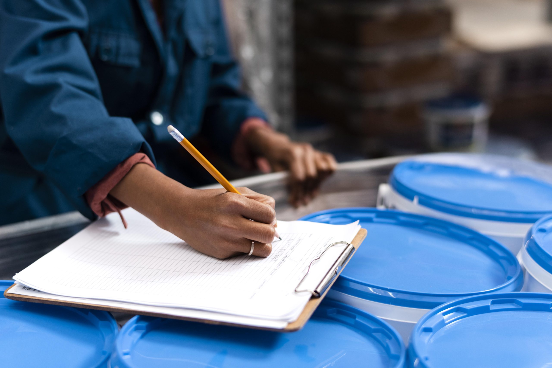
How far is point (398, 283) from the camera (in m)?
0.633
